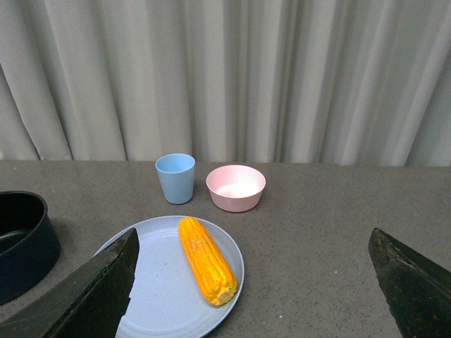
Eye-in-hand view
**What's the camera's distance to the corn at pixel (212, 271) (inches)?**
14.4 inches

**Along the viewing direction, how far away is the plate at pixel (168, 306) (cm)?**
37.3 centimetres

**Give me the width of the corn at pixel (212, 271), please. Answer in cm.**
4.6 centimetres

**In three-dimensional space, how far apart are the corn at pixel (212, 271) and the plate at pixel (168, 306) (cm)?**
7.9 centimetres

